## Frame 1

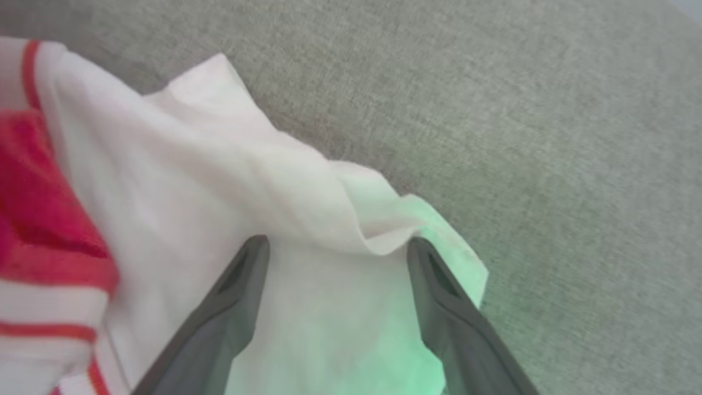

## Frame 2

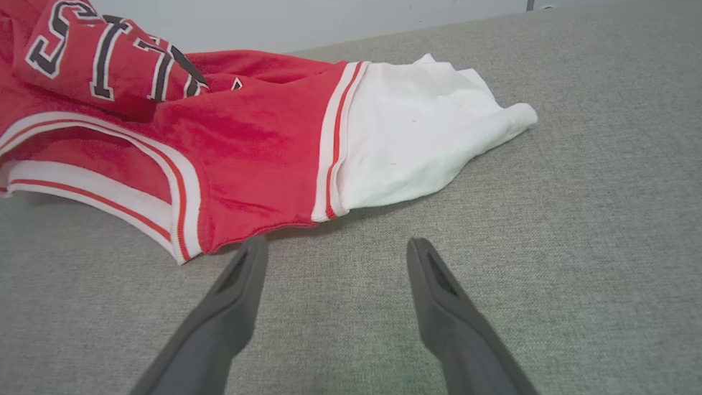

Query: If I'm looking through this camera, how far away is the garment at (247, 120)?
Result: About 20.3 centimeters
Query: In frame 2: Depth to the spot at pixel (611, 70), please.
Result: About 24.6 centimeters
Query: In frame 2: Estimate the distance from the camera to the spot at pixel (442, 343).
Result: About 8.4 centimeters
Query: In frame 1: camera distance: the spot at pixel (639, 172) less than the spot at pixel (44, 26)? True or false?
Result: False
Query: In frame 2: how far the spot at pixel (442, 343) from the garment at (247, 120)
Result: About 16.4 centimeters
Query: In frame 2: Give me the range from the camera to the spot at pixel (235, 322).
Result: About 8.1 centimeters
